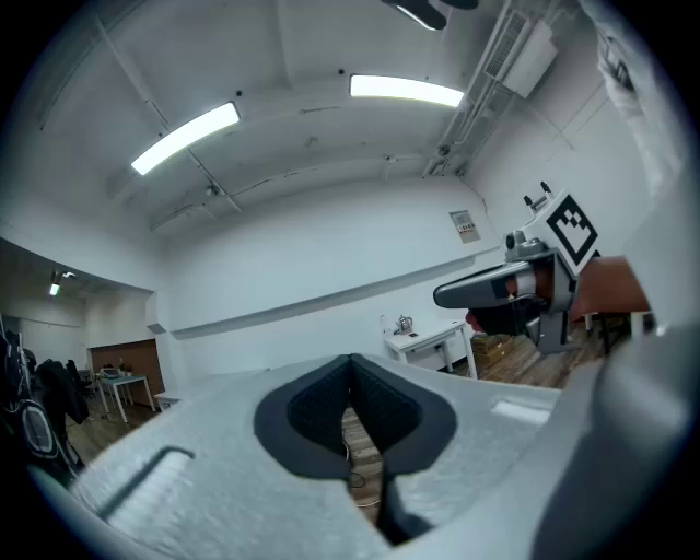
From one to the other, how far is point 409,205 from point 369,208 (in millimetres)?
653

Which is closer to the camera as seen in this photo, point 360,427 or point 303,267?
point 360,427

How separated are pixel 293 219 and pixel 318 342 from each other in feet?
5.63

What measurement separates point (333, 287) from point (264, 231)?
1275 millimetres

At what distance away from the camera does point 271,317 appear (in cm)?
203.8

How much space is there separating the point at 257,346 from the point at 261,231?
1588 millimetres

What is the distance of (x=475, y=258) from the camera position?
2294mm

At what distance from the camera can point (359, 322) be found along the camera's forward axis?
2.07 metres

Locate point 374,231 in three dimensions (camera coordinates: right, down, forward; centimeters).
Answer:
(34.5, -62.2, 221.4)

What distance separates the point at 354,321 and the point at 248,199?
7.604ft

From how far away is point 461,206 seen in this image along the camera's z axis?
2437 millimetres

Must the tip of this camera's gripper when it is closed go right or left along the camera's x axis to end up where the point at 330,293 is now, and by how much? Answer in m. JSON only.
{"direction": "left", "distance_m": 0.235}

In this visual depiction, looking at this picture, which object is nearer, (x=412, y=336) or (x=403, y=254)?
(x=412, y=336)

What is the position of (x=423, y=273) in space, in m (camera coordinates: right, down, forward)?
(1.070, -0.036, 2.262)

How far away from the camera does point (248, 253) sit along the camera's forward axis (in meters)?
2.06

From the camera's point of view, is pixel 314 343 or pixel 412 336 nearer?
pixel 412 336

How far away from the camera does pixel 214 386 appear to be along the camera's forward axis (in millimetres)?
1246

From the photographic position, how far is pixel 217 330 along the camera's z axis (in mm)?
1944

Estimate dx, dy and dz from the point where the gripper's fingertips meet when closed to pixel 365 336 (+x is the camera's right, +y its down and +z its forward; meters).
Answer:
(0.200, 0.712, 1.920)

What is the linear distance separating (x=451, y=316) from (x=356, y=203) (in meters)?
2.15

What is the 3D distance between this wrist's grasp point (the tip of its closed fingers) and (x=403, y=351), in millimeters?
1592

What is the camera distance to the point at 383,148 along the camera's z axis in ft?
6.56

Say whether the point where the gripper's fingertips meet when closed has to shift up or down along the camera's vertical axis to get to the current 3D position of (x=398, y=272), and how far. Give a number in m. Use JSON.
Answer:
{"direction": "up", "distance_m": 0.100}

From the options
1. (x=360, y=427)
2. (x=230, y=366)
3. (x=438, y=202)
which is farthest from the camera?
(x=438, y=202)

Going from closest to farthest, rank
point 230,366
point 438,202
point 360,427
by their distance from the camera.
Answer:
point 360,427
point 230,366
point 438,202

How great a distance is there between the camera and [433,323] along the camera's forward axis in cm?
199.7

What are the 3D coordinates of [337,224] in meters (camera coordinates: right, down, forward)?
(-0.166, -0.712, 2.209)
